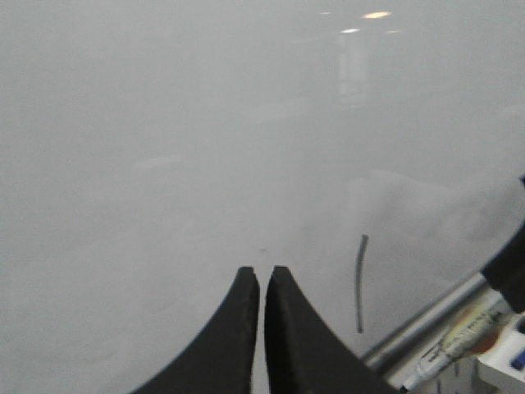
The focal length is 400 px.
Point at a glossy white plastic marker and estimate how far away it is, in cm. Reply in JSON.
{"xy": [490, 312], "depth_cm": 26.0}
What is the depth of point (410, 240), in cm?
36.6
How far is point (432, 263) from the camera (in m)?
0.39
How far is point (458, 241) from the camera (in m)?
0.42
